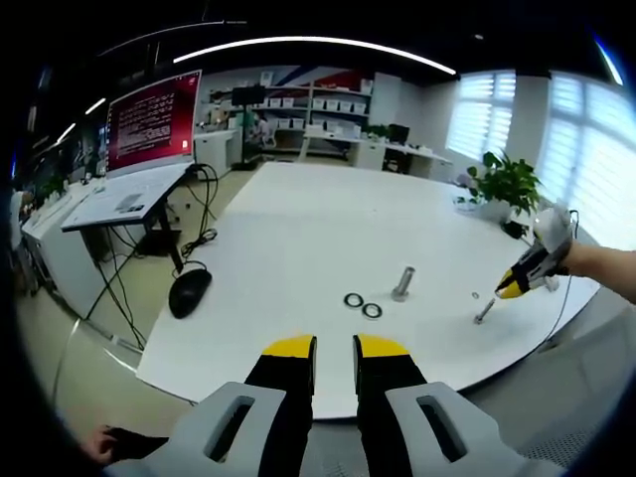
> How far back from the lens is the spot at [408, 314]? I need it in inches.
13.7
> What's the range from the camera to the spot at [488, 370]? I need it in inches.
9.2
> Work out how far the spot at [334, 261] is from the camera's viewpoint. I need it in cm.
45.3
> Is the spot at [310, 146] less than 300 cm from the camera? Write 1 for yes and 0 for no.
0
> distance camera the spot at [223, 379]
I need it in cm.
21.3
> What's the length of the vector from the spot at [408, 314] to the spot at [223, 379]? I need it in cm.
32.2
